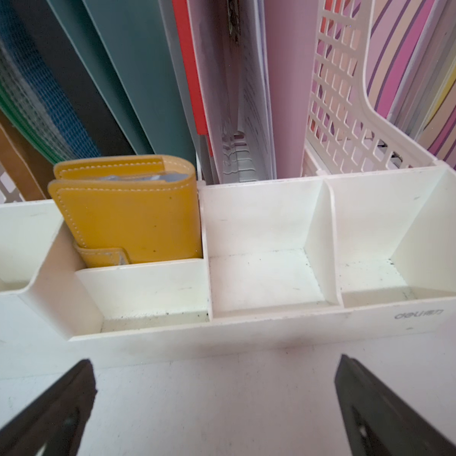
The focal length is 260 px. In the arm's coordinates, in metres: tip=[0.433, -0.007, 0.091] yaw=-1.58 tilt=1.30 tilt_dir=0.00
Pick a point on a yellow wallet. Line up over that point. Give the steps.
Yellow wallet: at (132, 220)
Where the gripper would land: (225, 430)
Offset right in the image ≈ -0.052 m
Offset up in the image ≈ 0.071 m
Image right, in the arm's axes = (cos(yaw), sin(yaw)) = (cos(-1.58), sin(-1.58)) = (-0.009, -1.000)
Image up, in the arm's axes = (-sin(yaw), cos(yaw)) = (1.000, -0.009)
Move = offset right × image right + offset up × image up = -0.052 × (-0.009, -1.000) + 0.071 × (1.000, -0.009) = (0.071, 0.051) m
Target = tip + move = (0.433, -0.007) + (0.071, 0.051) = (0.504, 0.044) m
Distance to move = √(0.071² + 0.051²) = 0.087 m
Lined up before the move (within 0.02 m)? 0.087 ≥ 0.02, so no
